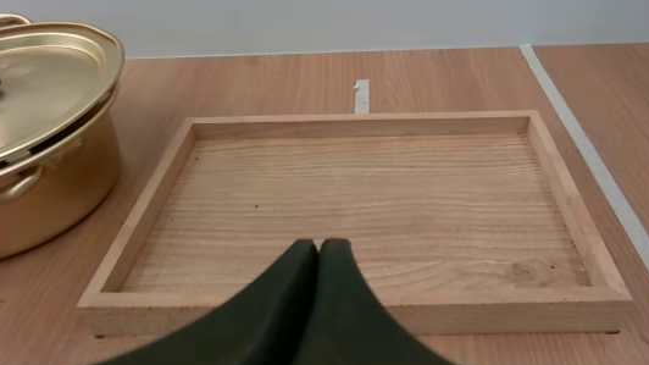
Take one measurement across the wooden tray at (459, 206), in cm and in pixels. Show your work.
Actual size ≈ 25.9 cm
Edges: (121, 229), (590, 220)
Size in pixels = √((590 - 121)² + (229 - 220)²) = 469 px
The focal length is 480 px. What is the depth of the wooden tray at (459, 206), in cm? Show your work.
Distance = focal length × actual size / size in pixels = 480 × 25.9 / 469 = 26.5 cm
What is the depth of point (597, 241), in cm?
24.6
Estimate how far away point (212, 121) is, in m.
0.35
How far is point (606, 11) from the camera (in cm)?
45.7
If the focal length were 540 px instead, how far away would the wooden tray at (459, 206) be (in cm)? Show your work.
Distance = focal length × actual size / size in pixels = 540 × 25.9 / 469 = 29.8 cm
